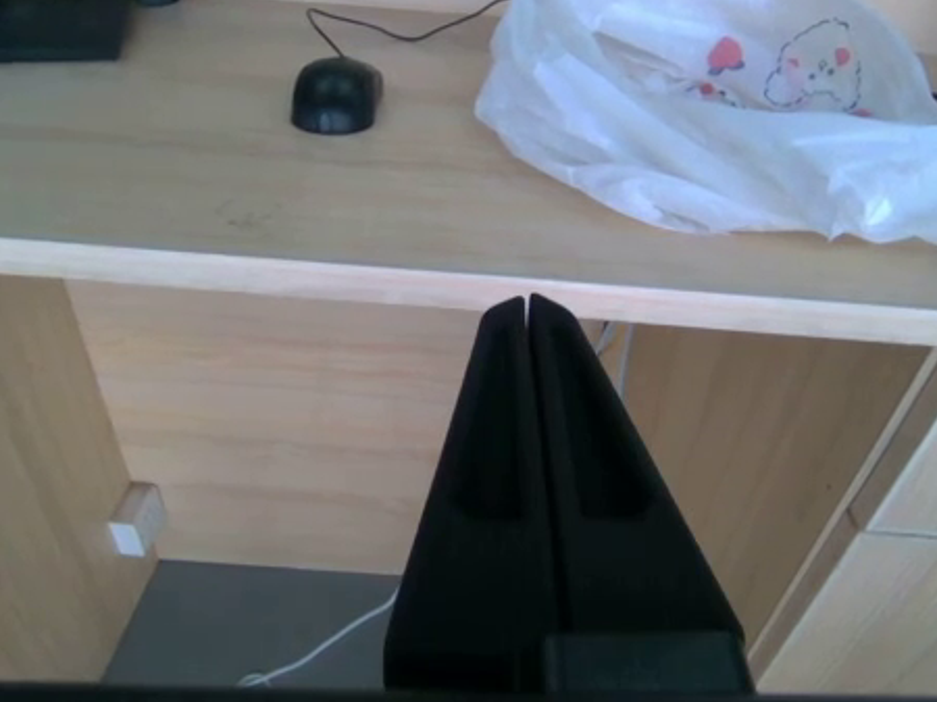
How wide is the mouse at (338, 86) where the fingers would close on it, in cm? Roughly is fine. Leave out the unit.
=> 5
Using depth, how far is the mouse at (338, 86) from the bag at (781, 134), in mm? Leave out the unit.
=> 263
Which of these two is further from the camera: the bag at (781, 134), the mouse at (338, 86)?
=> mouse
